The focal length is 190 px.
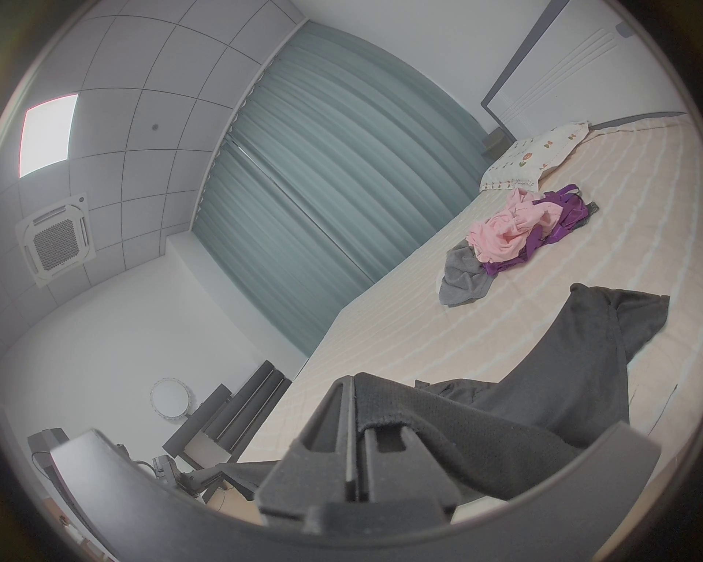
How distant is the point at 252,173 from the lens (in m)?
1.816

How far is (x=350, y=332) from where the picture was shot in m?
1.013

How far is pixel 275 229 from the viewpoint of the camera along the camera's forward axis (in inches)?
79.28

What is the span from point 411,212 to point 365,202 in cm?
41.4

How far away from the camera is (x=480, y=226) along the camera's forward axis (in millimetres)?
410

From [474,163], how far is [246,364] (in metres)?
3.472

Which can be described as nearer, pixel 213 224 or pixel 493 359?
pixel 493 359

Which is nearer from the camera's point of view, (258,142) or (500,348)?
(500,348)

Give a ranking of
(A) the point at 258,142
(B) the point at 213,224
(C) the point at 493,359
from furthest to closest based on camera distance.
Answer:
(B) the point at 213,224
(A) the point at 258,142
(C) the point at 493,359

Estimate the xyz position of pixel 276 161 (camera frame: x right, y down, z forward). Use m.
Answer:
(-0.764, -1.244, 1.688)

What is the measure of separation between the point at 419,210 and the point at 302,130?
1.345 metres

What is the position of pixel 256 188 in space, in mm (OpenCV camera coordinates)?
(-1066, -1044, 1881)

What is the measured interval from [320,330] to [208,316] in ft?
5.508

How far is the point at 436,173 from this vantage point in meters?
1.356

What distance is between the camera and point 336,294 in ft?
6.921

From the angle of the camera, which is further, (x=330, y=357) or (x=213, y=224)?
(x=213, y=224)

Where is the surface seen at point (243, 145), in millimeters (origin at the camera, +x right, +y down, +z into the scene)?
(-1230, -1566, 1706)

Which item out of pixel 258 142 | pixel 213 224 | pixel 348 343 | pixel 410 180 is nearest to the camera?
pixel 348 343

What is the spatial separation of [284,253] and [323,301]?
28.31 inches

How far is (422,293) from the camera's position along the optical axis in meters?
0.696

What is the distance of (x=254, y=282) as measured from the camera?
243.7cm

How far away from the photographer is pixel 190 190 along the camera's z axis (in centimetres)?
195.1

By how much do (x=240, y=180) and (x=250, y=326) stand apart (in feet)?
6.227
